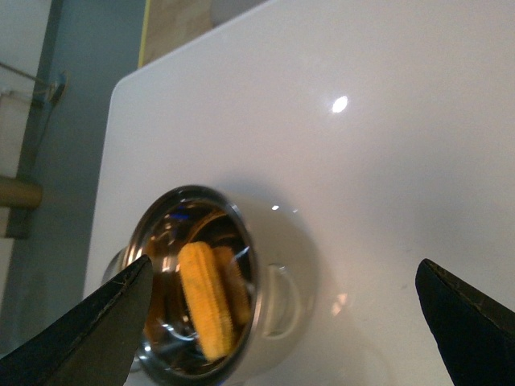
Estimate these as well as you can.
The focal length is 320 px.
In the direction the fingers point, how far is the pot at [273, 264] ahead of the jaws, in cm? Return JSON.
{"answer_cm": 20.2}

